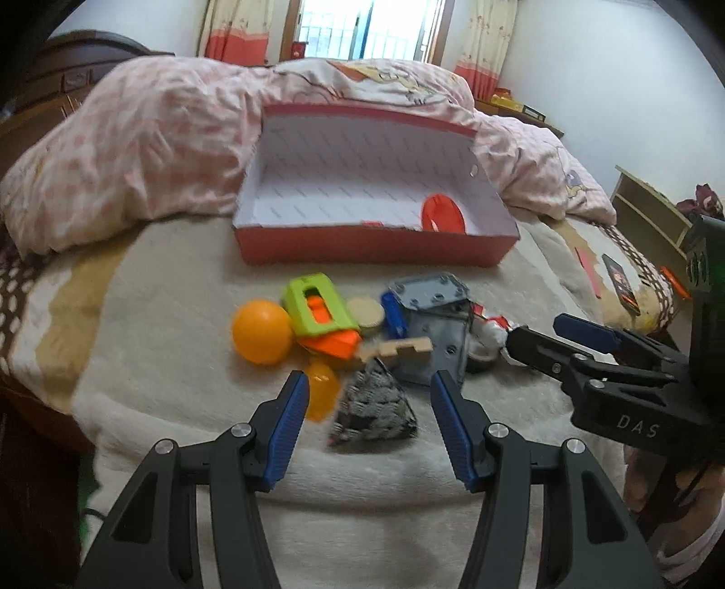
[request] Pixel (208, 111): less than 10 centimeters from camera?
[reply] no
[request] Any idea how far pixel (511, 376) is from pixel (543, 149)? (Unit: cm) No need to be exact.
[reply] 51 centimeters
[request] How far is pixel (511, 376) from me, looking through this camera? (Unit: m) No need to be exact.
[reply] 0.19 meters
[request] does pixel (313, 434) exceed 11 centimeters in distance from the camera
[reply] yes
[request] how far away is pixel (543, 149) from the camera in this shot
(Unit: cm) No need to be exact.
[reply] 42 centimeters
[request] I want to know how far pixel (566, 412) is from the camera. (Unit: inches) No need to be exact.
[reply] 6 inches
